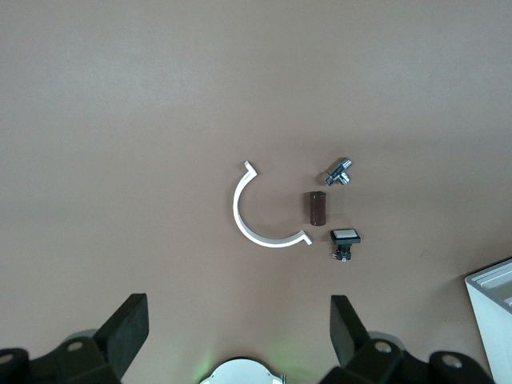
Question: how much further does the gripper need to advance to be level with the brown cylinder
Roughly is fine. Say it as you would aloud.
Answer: sixteen inches

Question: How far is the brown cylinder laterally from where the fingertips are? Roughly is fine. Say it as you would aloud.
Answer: right: five inches

